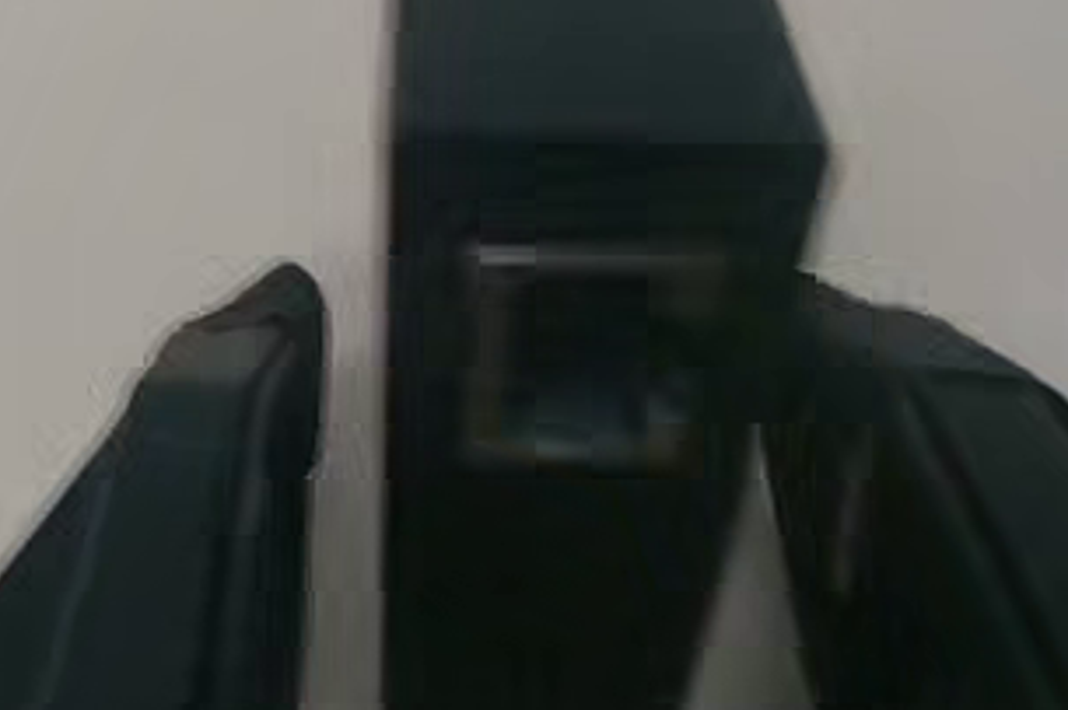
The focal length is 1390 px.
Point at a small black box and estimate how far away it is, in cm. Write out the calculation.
Location: (583, 61)
Endpoints: (389, 254), (798, 264)
Span in pixels = √((798 − 389)² + (264 − 254)²) = 409 px
Real span ≈ 2.2 cm
Distance from the camera = focal length × real span ÷ span in pixels = 1390 × 2.2 ÷ 409 = 7.5 cm
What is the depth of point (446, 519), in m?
0.082
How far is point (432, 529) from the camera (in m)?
0.083
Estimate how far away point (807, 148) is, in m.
0.070
